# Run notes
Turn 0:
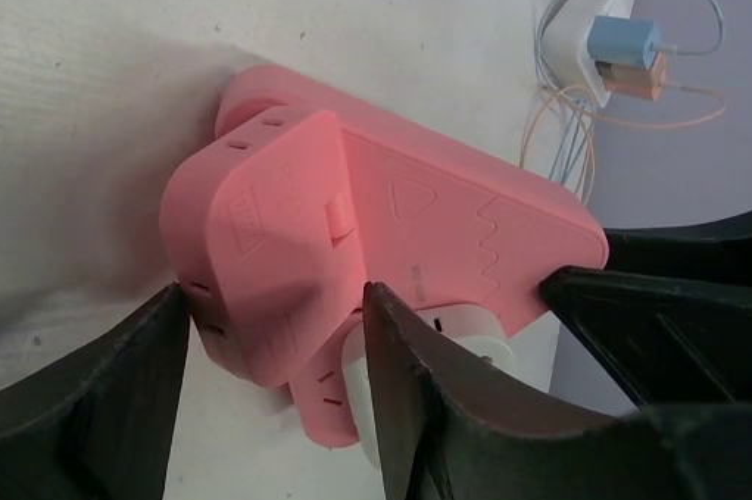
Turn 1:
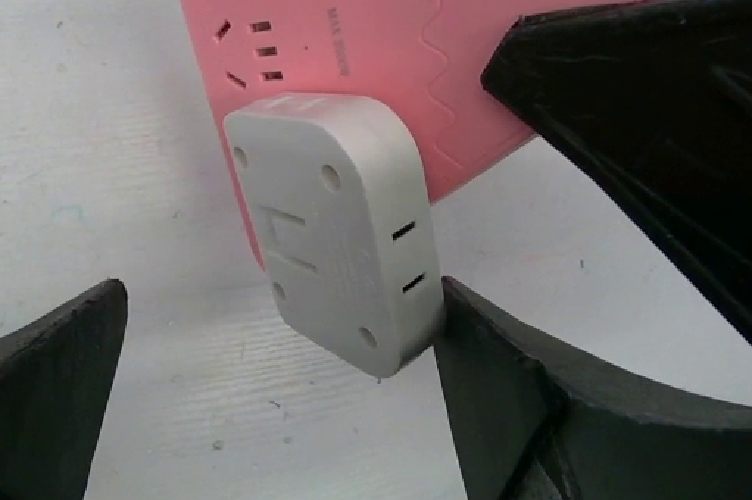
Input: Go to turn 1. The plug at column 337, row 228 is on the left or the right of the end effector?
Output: right
